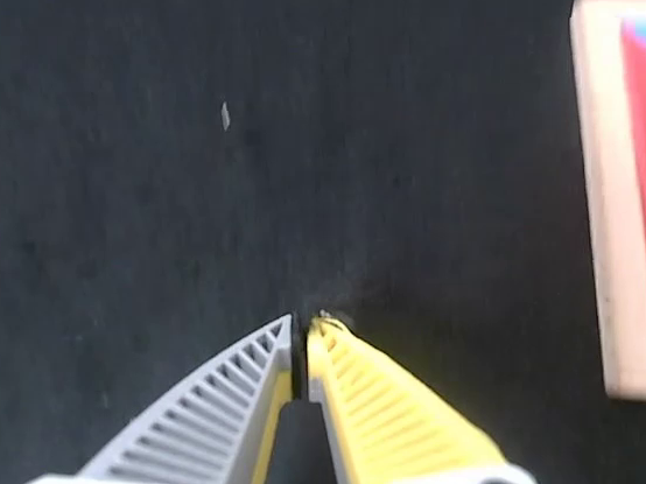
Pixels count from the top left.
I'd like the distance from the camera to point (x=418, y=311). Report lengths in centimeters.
14.2 centimeters
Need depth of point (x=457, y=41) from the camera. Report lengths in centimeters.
15.7 centimeters
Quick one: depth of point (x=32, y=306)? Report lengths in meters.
0.146 meters
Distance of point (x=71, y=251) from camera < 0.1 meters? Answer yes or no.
No
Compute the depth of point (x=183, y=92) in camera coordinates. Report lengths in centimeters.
15.7 centimeters
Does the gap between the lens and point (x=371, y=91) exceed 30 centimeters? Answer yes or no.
No
